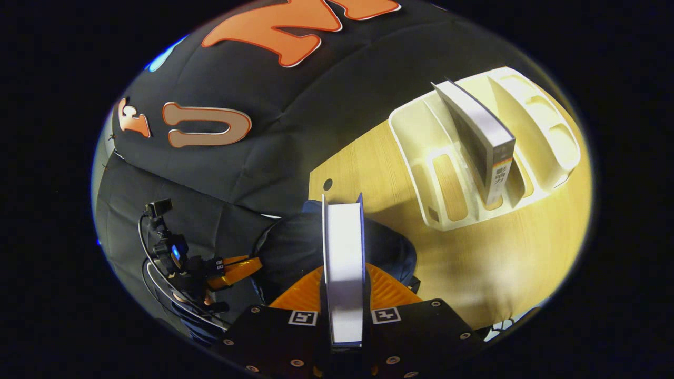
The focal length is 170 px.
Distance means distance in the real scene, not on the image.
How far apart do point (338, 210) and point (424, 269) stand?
1.078 ft

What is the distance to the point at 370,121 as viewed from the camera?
0.529 m

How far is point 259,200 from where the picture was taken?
2.517 feet

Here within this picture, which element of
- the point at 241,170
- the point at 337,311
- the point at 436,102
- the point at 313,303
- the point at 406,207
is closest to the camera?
the point at 313,303

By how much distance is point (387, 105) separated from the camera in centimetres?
45.4

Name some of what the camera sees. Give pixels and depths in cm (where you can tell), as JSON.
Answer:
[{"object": "dark bag", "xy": [295, 248]}, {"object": "white bookshelf", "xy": [421, 137], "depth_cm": 32.7}]

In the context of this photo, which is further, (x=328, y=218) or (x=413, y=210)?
(x=413, y=210)

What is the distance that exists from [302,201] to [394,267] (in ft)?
2.157

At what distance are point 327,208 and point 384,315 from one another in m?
0.103

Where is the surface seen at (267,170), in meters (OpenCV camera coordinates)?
(-0.284, -0.110, 0.641)

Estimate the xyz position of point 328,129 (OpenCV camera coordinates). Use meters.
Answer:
(-0.030, -0.250, 0.536)

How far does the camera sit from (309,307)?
77mm

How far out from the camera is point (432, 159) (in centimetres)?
37.4

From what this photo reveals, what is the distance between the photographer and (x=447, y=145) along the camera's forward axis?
13.34 inches

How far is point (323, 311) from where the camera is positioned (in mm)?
74

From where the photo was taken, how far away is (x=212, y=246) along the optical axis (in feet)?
2.055

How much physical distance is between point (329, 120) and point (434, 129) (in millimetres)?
321

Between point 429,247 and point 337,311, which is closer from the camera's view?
point 337,311
